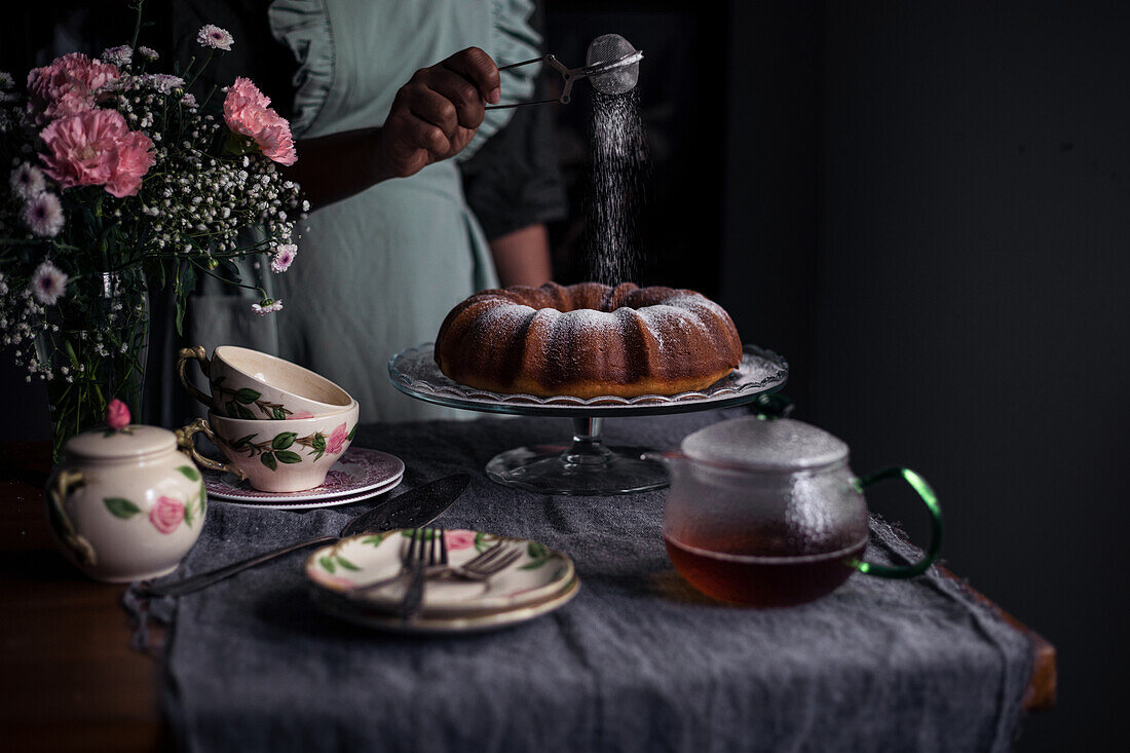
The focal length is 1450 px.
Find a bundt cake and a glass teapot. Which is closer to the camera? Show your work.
Bundt cake: pixel (587, 341), depth ~ 116.1 cm
Glass teapot: pixel (773, 512), depth ~ 86.9 cm
Depths: 86.9 < 116.1
Closer: glass teapot
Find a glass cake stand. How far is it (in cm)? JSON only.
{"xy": [586, 417], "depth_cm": 115.9}
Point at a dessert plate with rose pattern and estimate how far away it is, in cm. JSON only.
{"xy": [440, 594], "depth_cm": 87.9}
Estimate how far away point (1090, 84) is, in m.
1.49
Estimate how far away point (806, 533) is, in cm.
87.2
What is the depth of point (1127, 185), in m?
1.44
